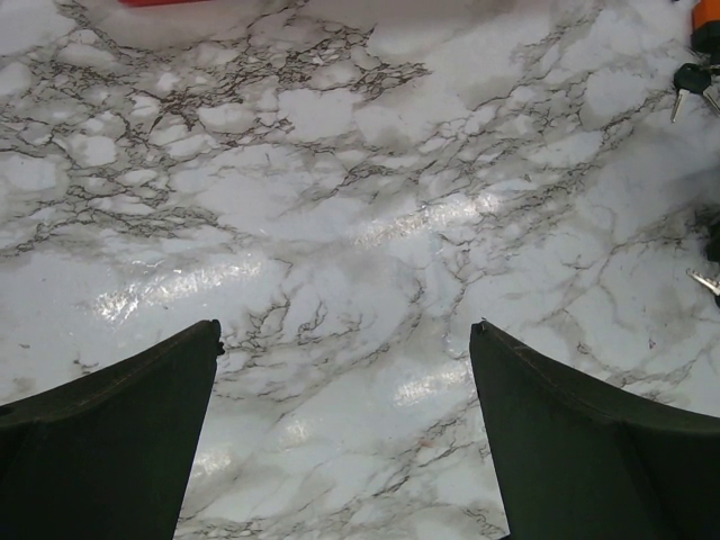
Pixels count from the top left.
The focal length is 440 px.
How far into the scene is the thin metal key at column 693, row 79, counting from the camera? Use a full sentence.
In this image, the depth of the thin metal key at column 693, row 79 is roughly 15.7 inches.
Does the end effector have to travel left to line up with the thin metal key at column 693, row 79?
No
